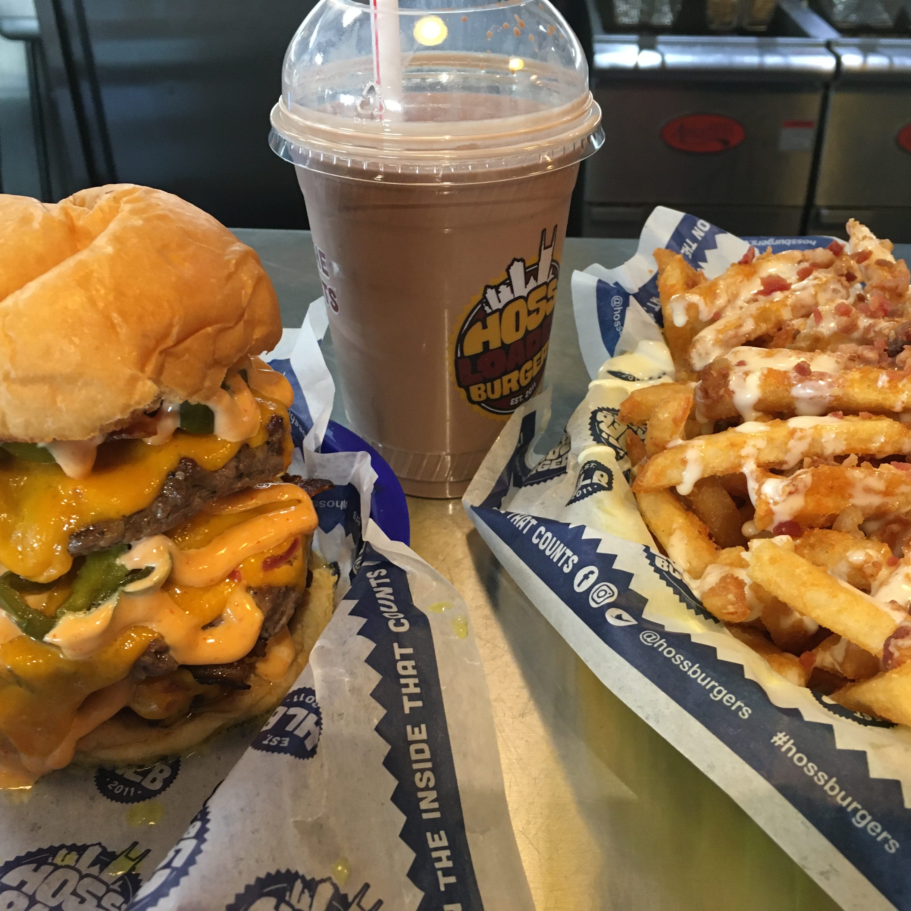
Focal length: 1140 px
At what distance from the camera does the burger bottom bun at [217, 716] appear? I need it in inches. That's 13.5 inches.
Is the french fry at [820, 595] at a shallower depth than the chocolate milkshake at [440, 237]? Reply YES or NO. YES
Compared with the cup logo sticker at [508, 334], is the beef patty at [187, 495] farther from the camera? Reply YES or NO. NO
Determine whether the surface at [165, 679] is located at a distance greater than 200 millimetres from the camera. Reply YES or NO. YES
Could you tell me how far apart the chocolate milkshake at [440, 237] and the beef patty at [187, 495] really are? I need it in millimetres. roughly 116 millimetres
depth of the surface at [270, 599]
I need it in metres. 0.342 metres from the camera.
